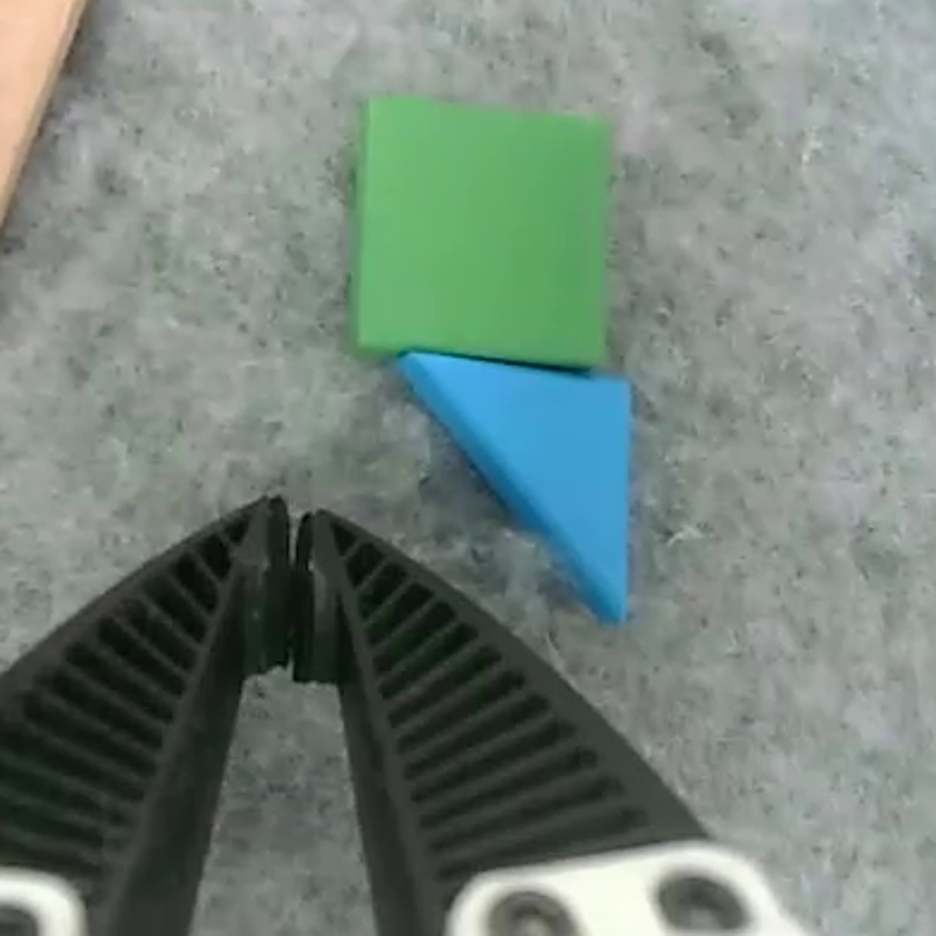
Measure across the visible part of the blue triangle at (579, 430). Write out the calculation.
Physical size: about 2.5 cm
Opposite edges: (499, 498), (629, 390)
Size in pixels = sqrt((629 - 499)^2 + (498 - 390)^2) = 169 px
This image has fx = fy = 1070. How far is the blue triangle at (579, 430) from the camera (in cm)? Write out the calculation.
Depth = focal length * physical size / size in pixels = 1070 * 2.5 / 169 = 15.8 cm
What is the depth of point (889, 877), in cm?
16.9
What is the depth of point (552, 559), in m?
0.153
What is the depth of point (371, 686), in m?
0.099
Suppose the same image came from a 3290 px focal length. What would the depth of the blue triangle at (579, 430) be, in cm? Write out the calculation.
Depth = focal length * physical size / size in pixels = 3290 * 2.5 / 169 = 48.7 cm
